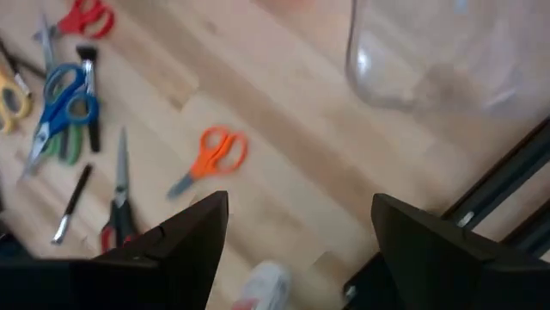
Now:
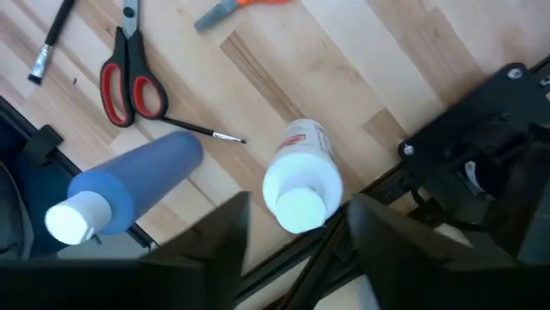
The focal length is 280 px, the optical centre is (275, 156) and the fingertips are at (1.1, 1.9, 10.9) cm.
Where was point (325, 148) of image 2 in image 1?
out of view
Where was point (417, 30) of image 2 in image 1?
[340, 184]
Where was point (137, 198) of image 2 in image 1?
out of view
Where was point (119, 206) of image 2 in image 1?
out of view
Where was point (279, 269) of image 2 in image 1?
out of view
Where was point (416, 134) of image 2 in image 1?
[360, 271]
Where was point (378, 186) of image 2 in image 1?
out of view
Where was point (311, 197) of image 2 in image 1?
out of view
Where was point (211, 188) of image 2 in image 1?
out of view
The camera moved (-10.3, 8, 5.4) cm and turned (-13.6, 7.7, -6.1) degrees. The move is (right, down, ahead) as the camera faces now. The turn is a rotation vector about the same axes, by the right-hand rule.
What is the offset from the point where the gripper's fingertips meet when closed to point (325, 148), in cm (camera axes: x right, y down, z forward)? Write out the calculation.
In image 1: out of view, so can't triangulate
Depth by eye ~ 19.6 cm
Right of the camera = (x - centre x) * depth / focal length = (325 - 275) * 19.6 / 280 = 3.5 cm
Down from the camera = (y - centre y) * depth / focal length = (148 - 156) * 19.6 / 280 = -0.6 cm
Offset = (right, down, depth) - fingertips = (3.5, -0.6, 19.6) - (1.1, 1.9, 10.9) = (2.4, -2.5, 8.7) cm
Between the fingers? no
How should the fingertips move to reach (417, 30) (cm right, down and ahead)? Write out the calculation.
In image 1: (340, 184)
Lens distortion: small
With the camera's turn undone = (340, 184) rotated by (13.6, -7.7, 6.1) degrees = (302, 122)
Shift in x = 302 - 417 = -115 px
Pixels from centre = 302 - 275 = 27 px
Depth = (focal length * move right - pixels from centre * move ahead) / shift = (280 * (-10.3) - 27 * 5.4) / (-115) = (-2884 - 145.8) / (-115) = -3029.8 / (-115) = 26.3 cm
Right of the camera ~ 13.4 cm
Down from the camera ~ -12.0 cm
Offset = (right, down, depth) - fingertips = (13.4, -12.0, 26.3) - (1.1, 1.9, 10.9) = (12.3, -13.9, 15.4) cm
Between the fingers? no
